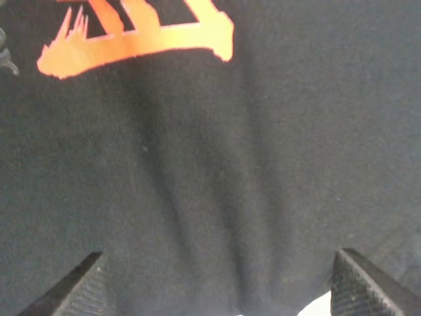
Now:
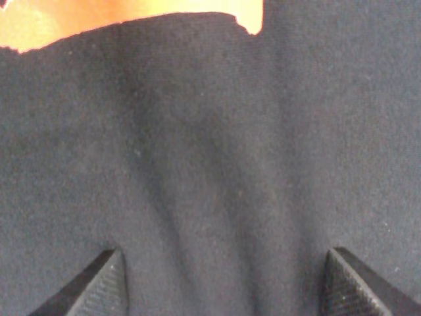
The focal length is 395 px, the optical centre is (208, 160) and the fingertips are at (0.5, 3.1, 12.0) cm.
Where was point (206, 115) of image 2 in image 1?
[195, 117]
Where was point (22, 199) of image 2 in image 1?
[58, 186]
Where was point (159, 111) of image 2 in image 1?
[161, 116]
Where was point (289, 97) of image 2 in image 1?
[256, 104]
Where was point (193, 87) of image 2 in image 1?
[185, 97]
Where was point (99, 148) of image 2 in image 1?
[117, 146]
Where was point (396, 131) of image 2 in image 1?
[339, 126]
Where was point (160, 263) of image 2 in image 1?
[162, 235]
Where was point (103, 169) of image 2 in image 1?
[119, 162]
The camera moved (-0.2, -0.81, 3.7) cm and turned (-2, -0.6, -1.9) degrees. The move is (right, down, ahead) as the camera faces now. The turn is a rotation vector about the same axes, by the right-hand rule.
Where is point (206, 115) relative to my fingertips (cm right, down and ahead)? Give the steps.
In image 1: (195, 117)
Lens distortion: small, but the shift is too small to rely on once the turn is undone
Estimated depth ≈ 10.6 cm
Right of the camera = (x - centre x) · depth / focal length = (206 - 208) · 10.6 / 395 = -0.1 cm
Down from the camera = (y - centre y) · depth / focal length = (115 - 160) · 10.6 / 395 = -1.2 cm
From the fingertips = (right, down, depth) - fingertips = (-0.1, -1.2, 10.6) - (0.5, 3.1, 12.0) = (-0.6, -4.3, -1.4) cm
Between the fingers? no
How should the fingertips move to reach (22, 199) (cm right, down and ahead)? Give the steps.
In image 1: (58, 186)
Lens distortion: small
With the camera's turn undone = (58, 186) rotated by (2, 0.6, 1.9) degrees = (62, 167)
Shift in x = 62 - 22 = 40 px
Pixels from centre = 62 - 208 = -146 px
Depth = (focal length · move right - pixels from centre · move ahead) / shift = (395 · (-0.2) - (-146) · 3.7) / 40 = (-79 - (-540.2)) / 40 = 461.2 / 40 = 11.5 cm
Right of the camera = (x - centre x) · depth / focal length = (22 - 208) · 11.5 / 395 = -5.4 cm
Down from the camera = (y - centre y) · depth / focal length = (199 - 160) · 11.5 / 395 = 1.1 cm
From the fingertips = (right, down, depth) - fingertips = (-5.4, 1.1, 11.5) - (0.5, 3.1, 12.0) = (-5.9, -2.0, -0.5) cm
Between the fingers? no
